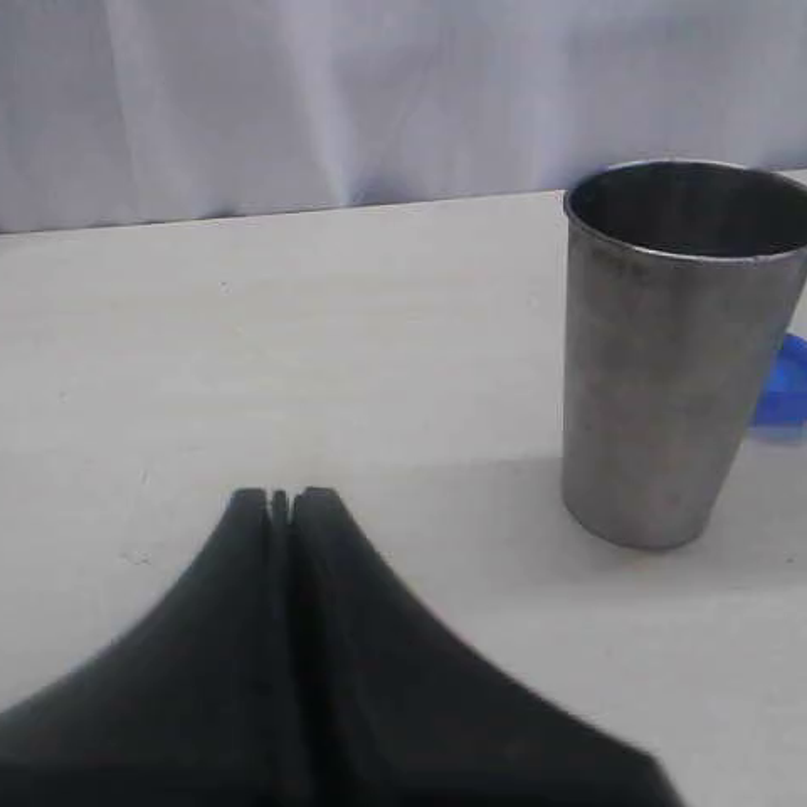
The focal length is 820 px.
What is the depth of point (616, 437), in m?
0.321
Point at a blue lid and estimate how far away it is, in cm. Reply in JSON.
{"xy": [796, 380], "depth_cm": 42.4}
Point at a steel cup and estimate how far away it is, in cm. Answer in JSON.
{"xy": [678, 345], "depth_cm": 28.7}
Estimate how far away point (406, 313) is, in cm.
52.1
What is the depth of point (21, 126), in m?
0.638
